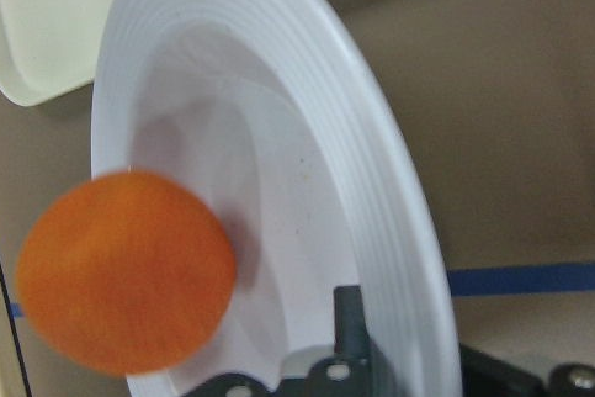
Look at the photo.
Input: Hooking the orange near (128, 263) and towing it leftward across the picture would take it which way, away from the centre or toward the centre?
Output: away from the centre
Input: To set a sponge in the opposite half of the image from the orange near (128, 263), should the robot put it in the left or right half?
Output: right
